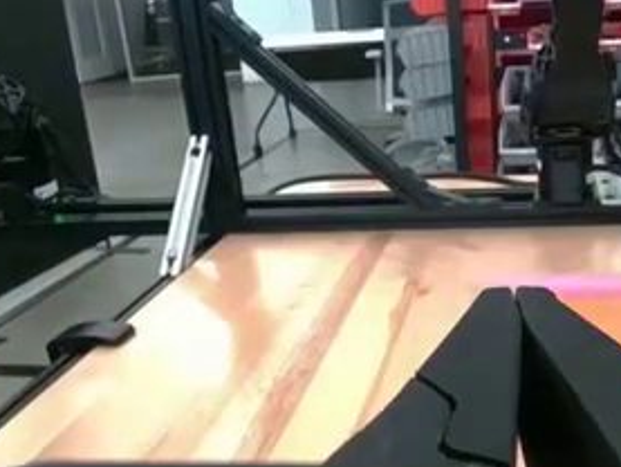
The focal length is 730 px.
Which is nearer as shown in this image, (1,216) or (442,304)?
(442,304)

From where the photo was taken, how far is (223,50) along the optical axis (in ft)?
2.487

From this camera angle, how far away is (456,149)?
8.150ft

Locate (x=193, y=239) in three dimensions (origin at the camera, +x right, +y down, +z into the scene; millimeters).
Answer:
(-110, 4, 745)

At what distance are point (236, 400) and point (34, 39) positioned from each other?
288.1 cm

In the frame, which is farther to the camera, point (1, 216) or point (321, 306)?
point (1, 216)

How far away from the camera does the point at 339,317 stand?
0.576m

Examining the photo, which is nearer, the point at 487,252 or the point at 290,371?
the point at 290,371

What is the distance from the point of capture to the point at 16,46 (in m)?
2.940

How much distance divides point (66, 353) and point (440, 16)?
90.63 inches

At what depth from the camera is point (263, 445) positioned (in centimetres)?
43.3

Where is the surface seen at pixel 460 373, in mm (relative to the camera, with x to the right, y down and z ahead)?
(16, 14, 74)

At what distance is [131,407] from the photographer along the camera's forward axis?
0.499 m

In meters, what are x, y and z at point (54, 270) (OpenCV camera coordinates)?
(-1.015, 0.144, 3.180)

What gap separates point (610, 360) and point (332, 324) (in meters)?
0.494

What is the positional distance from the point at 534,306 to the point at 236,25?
2.258 ft

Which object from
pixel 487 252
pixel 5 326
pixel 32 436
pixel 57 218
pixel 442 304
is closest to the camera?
pixel 32 436

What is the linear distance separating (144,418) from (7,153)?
1.534ft

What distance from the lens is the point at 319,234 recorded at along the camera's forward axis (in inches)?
30.08

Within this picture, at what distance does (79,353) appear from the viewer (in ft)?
1.927

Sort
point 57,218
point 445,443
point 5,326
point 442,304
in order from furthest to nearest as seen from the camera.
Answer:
1. point 5,326
2. point 57,218
3. point 442,304
4. point 445,443

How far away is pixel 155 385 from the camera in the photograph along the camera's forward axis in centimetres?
52.0

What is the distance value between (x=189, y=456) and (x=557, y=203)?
44.2cm
